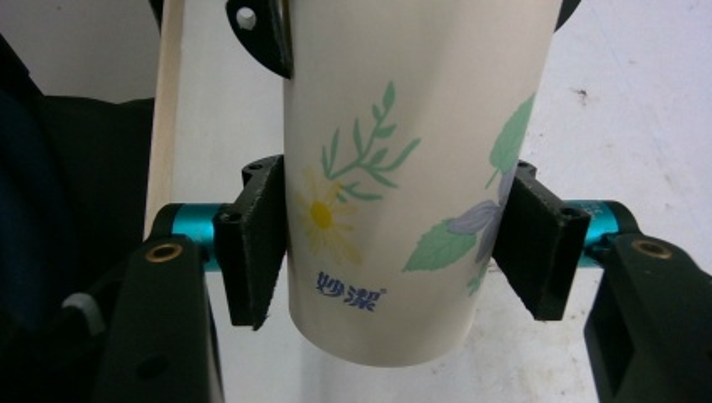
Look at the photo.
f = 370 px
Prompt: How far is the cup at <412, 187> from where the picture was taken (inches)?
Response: approx. 2.7 inches

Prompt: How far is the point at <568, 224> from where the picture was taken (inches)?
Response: approx. 2.7 inches

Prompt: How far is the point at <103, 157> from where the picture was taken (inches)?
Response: approx. 11.1 inches

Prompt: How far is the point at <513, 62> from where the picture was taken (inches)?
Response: approx. 2.5 inches

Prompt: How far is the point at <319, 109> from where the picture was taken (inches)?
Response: approx. 2.6 inches

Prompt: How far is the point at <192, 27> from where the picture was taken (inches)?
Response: approx. 8.9 inches

